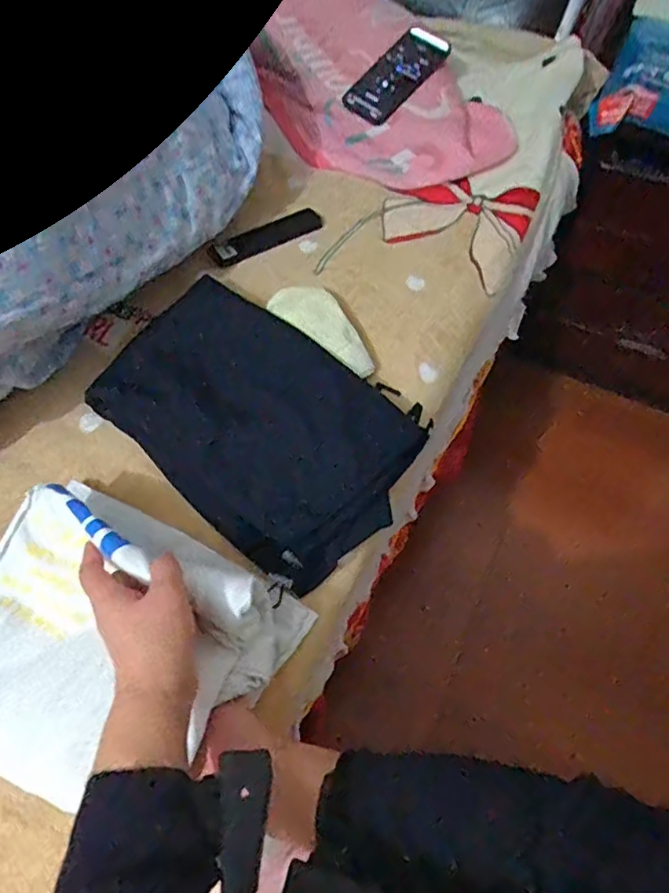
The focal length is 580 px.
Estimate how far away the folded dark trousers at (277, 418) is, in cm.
58.2
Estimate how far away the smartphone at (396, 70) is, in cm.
81.6
